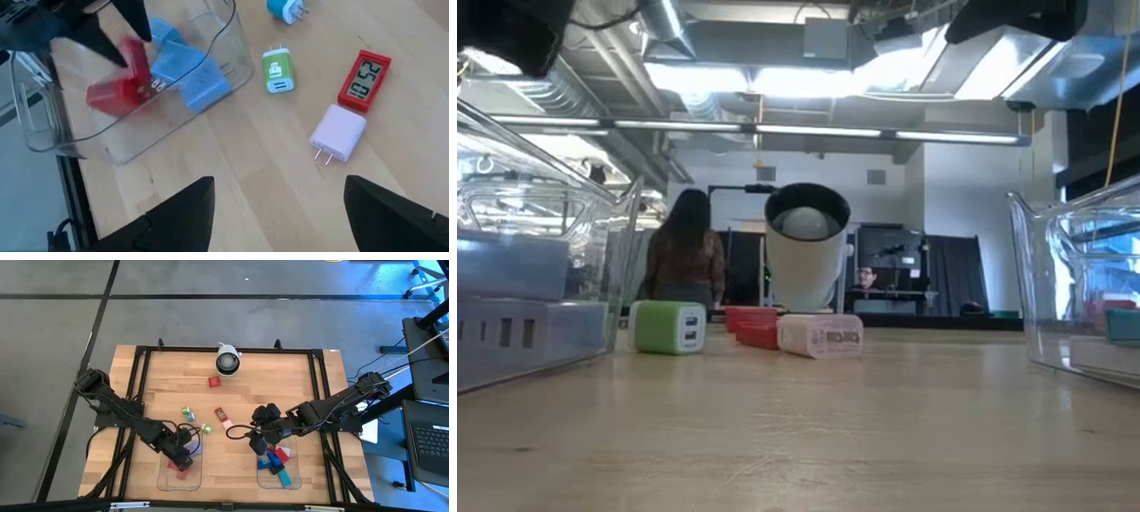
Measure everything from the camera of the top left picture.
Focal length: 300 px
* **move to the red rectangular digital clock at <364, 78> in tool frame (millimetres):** right 108 / up 3 / forward 231
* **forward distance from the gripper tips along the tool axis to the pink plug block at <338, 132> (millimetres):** 187
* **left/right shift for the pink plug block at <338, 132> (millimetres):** right 73
